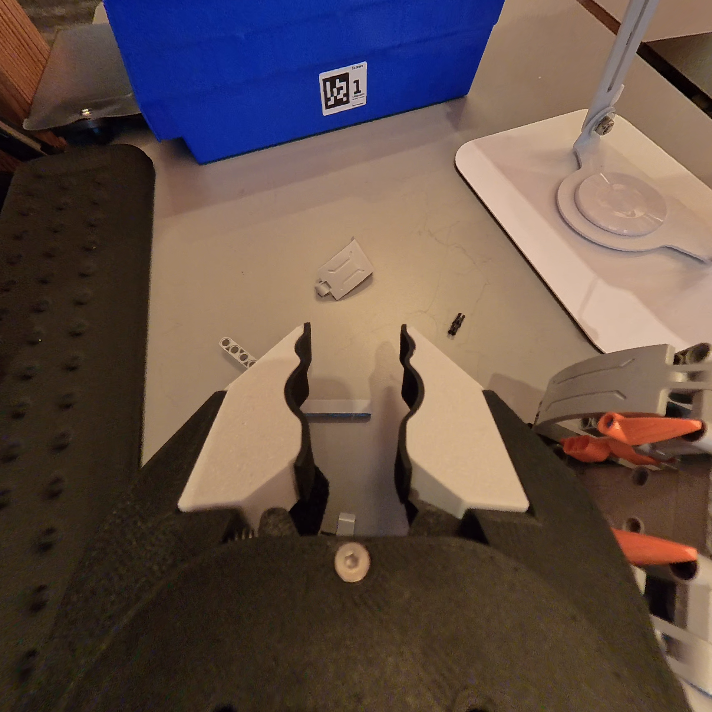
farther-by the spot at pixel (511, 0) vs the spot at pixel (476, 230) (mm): 142
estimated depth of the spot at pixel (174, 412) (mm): 175
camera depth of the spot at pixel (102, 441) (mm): 153
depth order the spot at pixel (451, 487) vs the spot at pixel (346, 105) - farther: spot at pixel (346, 105)
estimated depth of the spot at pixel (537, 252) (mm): 214
